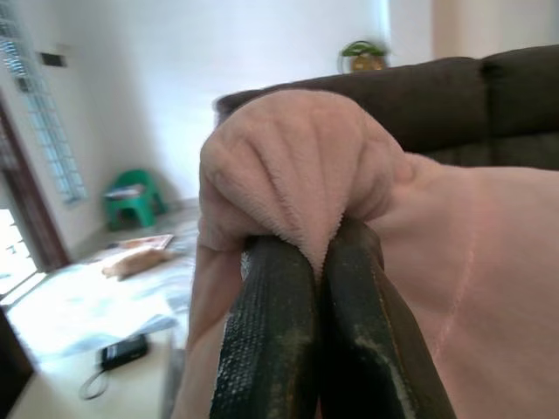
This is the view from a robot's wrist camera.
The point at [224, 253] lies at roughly 4.1 inches from the camera.
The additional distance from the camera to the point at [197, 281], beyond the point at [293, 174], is 1.6 inches.
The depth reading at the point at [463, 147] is 37.0 inches.
